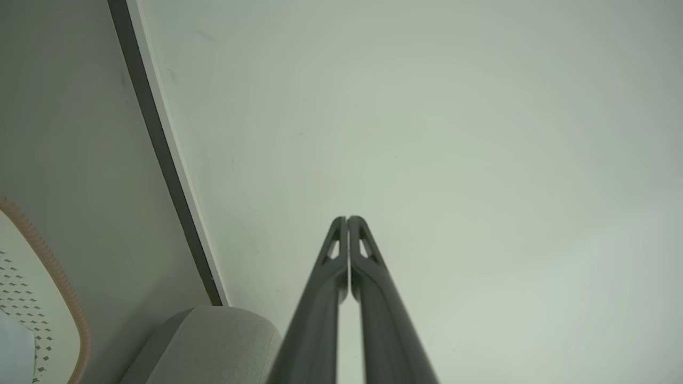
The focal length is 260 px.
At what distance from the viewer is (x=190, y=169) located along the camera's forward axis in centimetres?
66.5

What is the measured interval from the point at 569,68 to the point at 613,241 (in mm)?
509

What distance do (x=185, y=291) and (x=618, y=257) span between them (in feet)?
4.058

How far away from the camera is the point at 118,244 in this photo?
528mm

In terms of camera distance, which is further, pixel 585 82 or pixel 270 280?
pixel 270 280

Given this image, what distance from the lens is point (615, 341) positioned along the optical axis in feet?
2.898

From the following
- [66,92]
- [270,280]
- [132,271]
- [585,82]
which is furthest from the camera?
[270,280]

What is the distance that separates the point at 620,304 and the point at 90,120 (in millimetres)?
1478

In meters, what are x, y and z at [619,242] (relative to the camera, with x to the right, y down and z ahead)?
(0.745, 0.152, 0.651)

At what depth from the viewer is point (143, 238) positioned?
23.53 inches

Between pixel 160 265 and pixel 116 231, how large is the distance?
0.173 m

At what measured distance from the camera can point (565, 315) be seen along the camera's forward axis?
2.713ft

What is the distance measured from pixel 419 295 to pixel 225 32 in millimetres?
878

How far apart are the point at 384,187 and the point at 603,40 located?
0.497 m

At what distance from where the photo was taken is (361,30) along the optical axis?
18.68 inches

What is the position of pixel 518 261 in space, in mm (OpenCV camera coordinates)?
(507, 216, 721)

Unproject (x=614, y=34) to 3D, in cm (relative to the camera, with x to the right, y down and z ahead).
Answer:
(49.2, -26.8, 42.8)

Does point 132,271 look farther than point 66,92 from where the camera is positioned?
Yes

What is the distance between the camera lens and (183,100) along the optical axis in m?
0.570

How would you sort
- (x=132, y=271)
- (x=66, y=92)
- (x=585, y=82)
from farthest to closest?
(x=132, y=271), (x=585, y=82), (x=66, y=92)

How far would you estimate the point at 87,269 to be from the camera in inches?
18.10

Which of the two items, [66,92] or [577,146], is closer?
[66,92]

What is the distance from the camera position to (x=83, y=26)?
0.420 m
